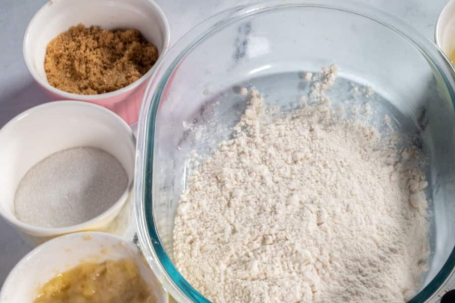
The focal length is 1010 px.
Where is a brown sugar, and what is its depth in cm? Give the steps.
Pixel: (97, 59)
Edges: (44, 64), (157, 53)
Size in pixels = √((157 - 44)² + (64 - 53)²) = 114 px
True size ≈ 7.8 cm
Depth = focal length · true size / size in pixels = 1010 · 7.8 / 114 = 69.1 cm
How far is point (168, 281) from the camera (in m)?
0.59
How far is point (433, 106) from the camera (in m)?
0.68
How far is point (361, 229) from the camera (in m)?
0.63
